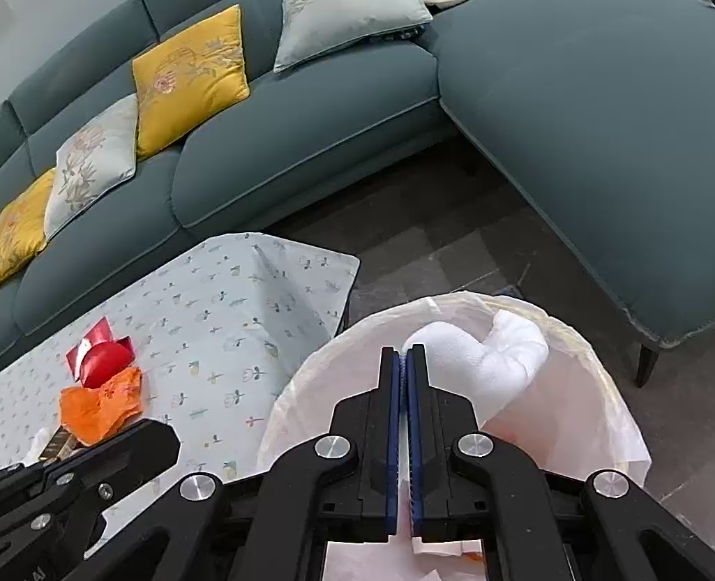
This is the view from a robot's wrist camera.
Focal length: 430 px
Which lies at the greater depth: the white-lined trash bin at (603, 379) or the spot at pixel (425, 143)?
spot at pixel (425, 143)
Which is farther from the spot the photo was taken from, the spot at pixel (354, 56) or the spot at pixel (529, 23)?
spot at pixel (354, 56)
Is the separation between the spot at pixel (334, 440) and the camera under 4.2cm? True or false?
False.
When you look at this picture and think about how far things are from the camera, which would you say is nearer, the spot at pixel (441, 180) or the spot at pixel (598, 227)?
spot at pixel (598, 227)
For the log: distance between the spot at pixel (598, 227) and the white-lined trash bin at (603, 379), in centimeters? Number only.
28.2
